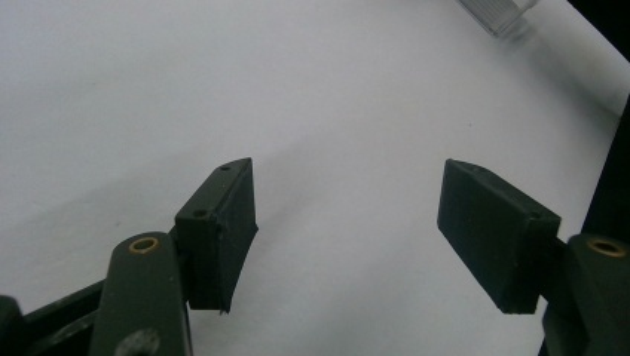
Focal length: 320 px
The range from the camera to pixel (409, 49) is 0.249 m.
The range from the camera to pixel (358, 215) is 0.170 m.
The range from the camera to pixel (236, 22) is 0.192 m.
